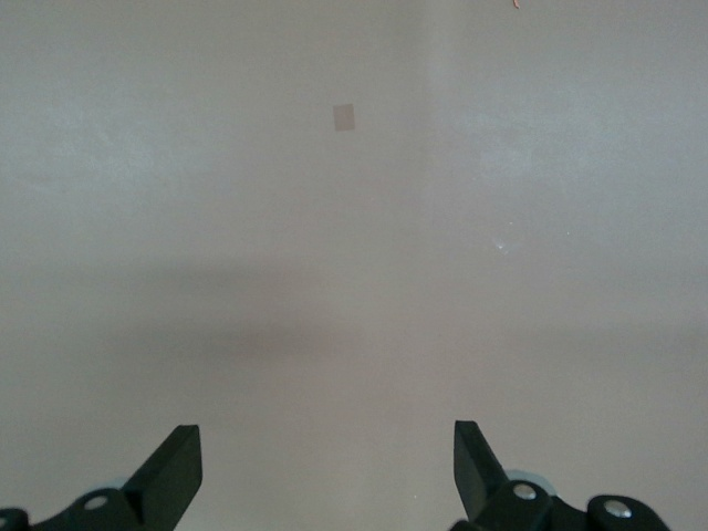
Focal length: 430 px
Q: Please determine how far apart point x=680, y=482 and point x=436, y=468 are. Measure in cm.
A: It's about 32.3 cm.
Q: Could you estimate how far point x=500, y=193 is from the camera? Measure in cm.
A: Close to 50.8 cm.
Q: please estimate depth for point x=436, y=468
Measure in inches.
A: It's 22.7 in away.
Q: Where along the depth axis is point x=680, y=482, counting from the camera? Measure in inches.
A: 22.2 in from the camera.
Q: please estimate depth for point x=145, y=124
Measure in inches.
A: I'd say 20.1 in.
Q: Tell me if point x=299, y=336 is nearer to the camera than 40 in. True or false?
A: true
